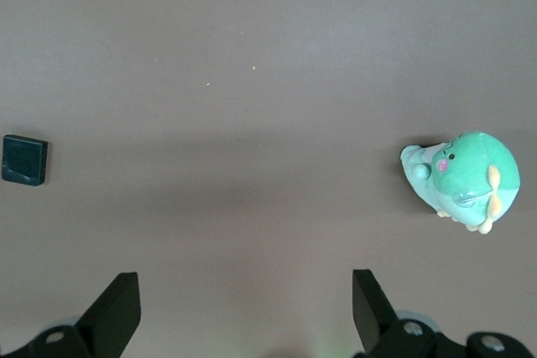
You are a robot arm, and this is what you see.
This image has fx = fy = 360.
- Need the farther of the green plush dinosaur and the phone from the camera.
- the phone
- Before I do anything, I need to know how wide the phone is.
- Looks like 8.0 centimetres.
